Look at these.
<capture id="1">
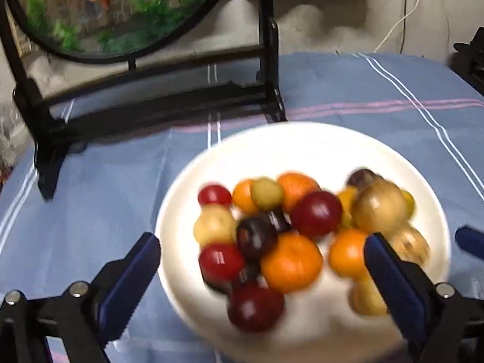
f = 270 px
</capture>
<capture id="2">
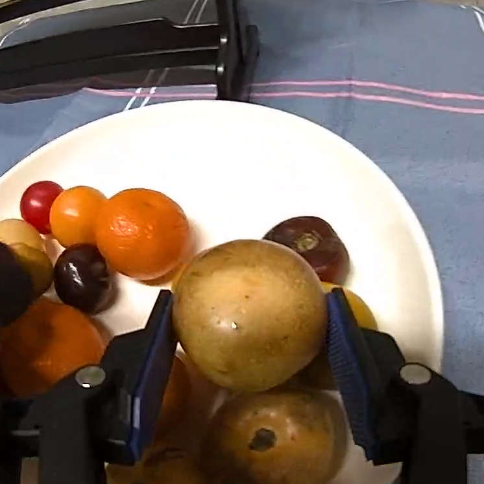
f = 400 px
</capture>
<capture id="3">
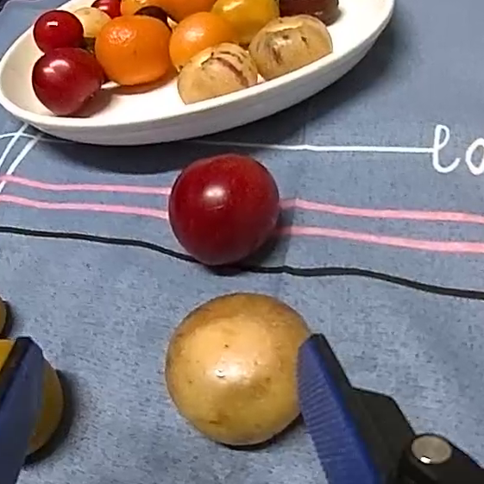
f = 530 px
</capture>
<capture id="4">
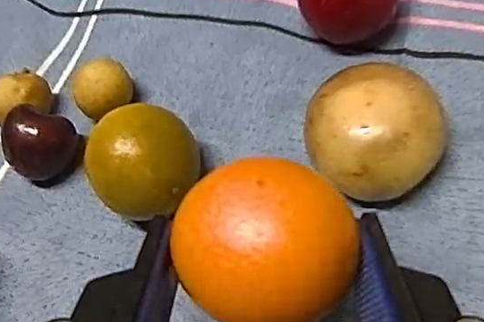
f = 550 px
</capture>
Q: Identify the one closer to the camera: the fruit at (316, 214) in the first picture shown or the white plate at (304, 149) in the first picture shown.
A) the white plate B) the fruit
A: B)
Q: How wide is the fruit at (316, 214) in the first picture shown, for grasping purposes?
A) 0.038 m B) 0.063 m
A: A)
